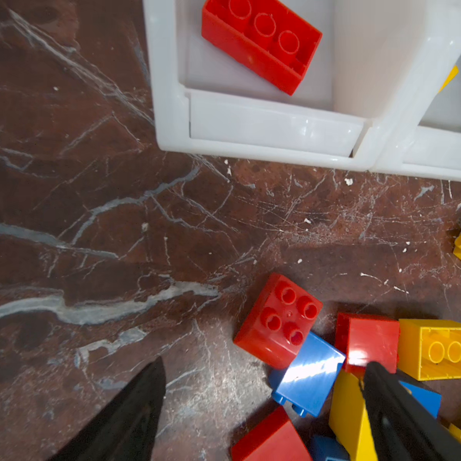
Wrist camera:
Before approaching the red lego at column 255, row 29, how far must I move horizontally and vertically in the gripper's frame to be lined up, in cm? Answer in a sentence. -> The gripper should go 0.2 centimeters to the left and 11.6 centimeters up.
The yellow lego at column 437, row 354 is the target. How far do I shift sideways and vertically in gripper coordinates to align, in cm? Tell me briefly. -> Go 12.0 centimeters to the right and 6.2 centimeters down.
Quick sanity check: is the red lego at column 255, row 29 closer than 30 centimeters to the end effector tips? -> yep
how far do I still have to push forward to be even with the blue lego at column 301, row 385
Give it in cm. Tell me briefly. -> The blue lego at column 301, row 385: 3.9 centimeters.
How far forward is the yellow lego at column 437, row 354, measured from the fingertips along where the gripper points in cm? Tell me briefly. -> Around 5.9 centimeters to go.
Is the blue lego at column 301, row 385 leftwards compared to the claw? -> nope
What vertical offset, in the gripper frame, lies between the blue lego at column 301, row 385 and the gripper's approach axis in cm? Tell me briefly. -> 6.1 centimeters down.
